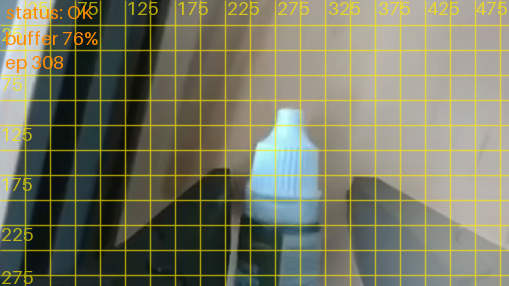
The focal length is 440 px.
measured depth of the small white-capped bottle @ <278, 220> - 9 cm
